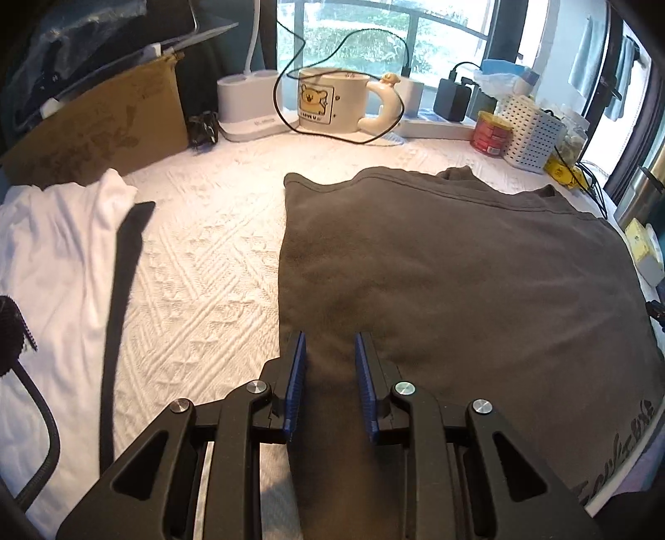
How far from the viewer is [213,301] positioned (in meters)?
0.150

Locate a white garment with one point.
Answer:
(54, 270)

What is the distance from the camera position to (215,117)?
0.272m

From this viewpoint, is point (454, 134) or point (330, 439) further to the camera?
point (454, 134)

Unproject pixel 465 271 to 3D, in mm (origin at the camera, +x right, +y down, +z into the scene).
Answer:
(97, -3, 166)

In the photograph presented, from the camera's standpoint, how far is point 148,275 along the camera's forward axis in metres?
0.155

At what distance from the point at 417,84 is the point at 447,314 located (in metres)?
0.317

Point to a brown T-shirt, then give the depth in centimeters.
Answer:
(457, 270), 16.6 centimeters

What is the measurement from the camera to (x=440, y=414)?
6.4 cm

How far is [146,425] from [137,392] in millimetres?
21

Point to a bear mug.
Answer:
[333, 101]

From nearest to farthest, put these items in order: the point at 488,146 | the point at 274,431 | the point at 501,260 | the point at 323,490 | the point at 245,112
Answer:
the point at 274,431 → the point at 323,490 → the point at 501,260 → the point at 245,112 → the point at 488,146

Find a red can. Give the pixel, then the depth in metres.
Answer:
[491, 133], 0.288 metres

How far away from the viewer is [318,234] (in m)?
0.168

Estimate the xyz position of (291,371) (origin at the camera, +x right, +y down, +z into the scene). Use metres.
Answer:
(-0.014, 0.036, 0.090)

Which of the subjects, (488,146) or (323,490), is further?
(488,146)

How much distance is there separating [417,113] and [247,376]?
1.264 ft

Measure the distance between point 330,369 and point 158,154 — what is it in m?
0.311

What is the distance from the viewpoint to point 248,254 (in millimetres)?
173

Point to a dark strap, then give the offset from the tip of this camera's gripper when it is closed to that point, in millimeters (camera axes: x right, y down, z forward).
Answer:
(121, 290), offset (-151, -24, 9)

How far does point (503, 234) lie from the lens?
19.7cm

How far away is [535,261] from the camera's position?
186 mm
